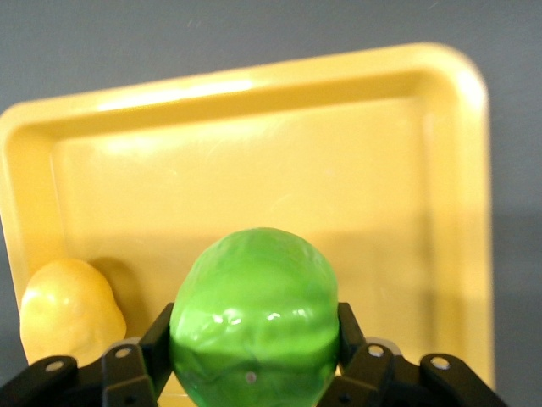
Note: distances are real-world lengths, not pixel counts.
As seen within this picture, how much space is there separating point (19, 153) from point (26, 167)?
1.1cm

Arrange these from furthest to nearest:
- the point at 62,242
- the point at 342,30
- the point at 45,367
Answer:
1. the point at 62,242
2. the point at 342,30
3. the point at 45,367

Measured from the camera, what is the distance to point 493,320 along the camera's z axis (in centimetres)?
22.0

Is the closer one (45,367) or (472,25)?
(45,367)

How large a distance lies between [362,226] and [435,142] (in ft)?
0.233

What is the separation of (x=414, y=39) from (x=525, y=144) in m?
0.097

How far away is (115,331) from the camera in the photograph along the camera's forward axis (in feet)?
0.809

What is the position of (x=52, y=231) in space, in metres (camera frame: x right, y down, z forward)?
(-0.179, 0.022, 0.263)

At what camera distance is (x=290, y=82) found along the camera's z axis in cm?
19.8

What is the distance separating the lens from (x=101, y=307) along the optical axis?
241 mm

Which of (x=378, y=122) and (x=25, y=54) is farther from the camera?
(x=25, y=54)

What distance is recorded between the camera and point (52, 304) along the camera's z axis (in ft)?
0.755

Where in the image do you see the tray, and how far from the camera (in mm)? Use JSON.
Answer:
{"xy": [373, 195], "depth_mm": 222}

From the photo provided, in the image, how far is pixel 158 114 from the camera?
0.226m

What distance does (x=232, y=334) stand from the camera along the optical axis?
11.5 cm

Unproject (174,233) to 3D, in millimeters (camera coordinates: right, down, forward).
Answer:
(-76, 22, 251)

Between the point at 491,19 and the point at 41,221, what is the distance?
0.348 meters

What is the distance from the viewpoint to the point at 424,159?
8.38 inches
